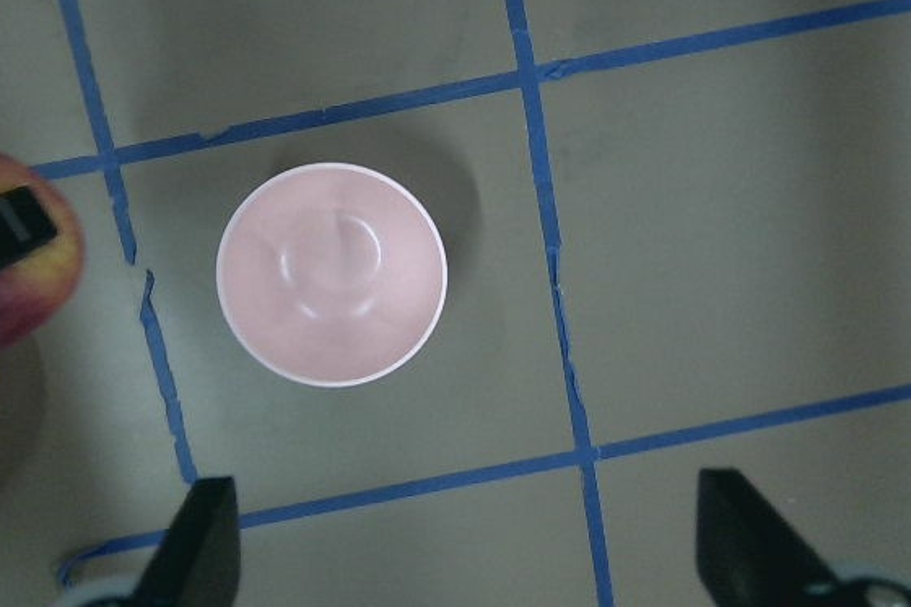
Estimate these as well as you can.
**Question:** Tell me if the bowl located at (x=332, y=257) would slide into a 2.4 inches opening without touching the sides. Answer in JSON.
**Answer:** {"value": false}

